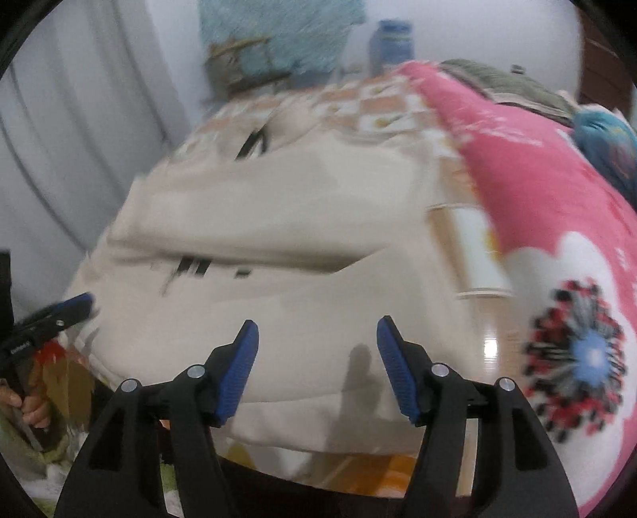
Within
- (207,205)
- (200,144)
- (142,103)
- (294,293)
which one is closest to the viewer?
(294,293)

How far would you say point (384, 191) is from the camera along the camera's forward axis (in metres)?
0.211

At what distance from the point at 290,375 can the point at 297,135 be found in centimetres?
31.0

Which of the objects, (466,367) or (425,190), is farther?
(425,190)

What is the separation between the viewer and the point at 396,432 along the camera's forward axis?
4.01 inches

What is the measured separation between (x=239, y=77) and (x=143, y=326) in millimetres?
2071

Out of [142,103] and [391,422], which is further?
[142,103]

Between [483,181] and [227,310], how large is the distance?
11.65 inches

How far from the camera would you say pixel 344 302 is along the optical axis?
0.164m

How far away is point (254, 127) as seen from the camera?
0.364 metres

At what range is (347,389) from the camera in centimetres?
12.4

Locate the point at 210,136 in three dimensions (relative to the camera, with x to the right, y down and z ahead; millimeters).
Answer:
(-234, -284, 460)

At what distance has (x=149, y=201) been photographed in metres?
0.281

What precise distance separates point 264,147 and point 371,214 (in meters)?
0.228

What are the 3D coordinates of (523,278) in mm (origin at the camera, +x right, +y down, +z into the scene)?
(173, 12, 149)

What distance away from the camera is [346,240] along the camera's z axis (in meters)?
0.182

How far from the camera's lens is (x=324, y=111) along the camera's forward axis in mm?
432
